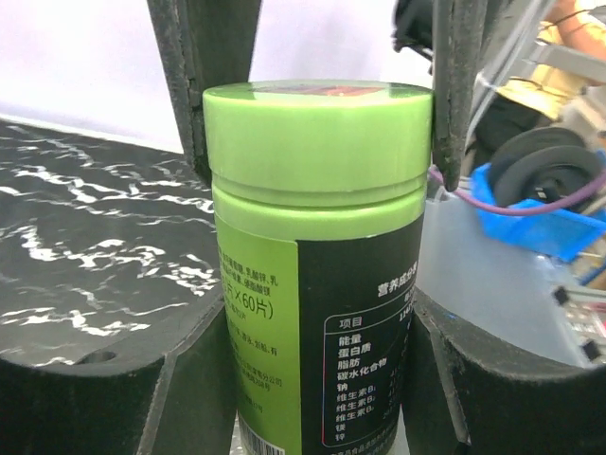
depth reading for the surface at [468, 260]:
728 millimeters
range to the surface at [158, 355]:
74 millimeters
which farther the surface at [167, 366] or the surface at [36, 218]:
the surface at [36, 218]
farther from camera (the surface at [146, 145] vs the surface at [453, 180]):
the surface at [146, 145]
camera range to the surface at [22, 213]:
545 millimeters
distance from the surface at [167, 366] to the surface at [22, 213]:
585 millimeters
